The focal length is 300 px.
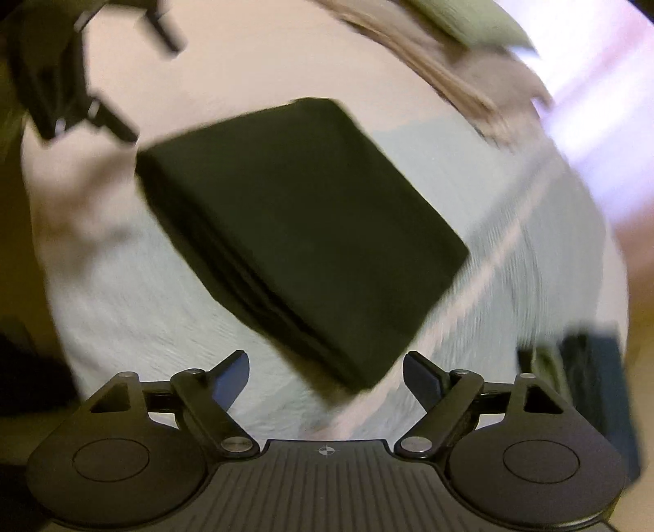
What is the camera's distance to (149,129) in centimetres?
25.3

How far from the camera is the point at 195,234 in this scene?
8.82 inches

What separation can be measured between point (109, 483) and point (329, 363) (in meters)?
0.186

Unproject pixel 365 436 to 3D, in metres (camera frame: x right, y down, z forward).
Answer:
(0.034, 0.114, 0.217)

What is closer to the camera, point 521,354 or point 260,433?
point 260,433

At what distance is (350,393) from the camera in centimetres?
22.6

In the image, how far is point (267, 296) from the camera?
218 millimetres

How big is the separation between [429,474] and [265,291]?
0.603 ft

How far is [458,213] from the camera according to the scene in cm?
38.5

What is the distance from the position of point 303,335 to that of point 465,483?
0.584 feet

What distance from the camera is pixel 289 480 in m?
0.049

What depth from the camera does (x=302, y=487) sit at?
4.7 cm

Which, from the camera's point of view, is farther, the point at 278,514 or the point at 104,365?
the point at 104,365

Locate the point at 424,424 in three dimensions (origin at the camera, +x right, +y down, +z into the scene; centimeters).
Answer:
(2.5, 3.2, 6.6)

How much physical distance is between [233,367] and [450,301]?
0.878ft

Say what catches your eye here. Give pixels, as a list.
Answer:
- pants [303,228]

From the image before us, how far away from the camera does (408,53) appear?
0.586 m

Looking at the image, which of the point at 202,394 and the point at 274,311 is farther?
the point at 274,311
